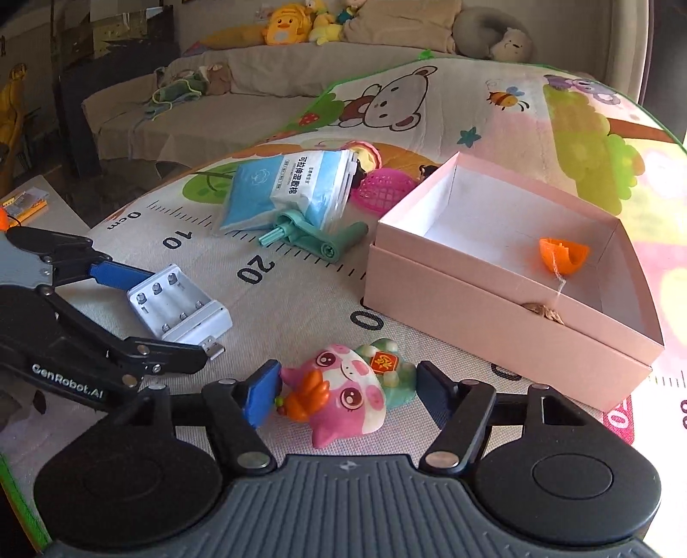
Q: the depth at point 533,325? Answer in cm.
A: about 15.7 cm
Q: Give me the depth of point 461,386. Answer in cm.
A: about 9.4 cm
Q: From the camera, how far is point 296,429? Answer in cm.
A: about 15.5 cm
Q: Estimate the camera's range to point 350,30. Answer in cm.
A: about 100.5 cm
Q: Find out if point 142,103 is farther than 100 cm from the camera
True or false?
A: true
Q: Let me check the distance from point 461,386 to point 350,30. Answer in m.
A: about 1.434 m
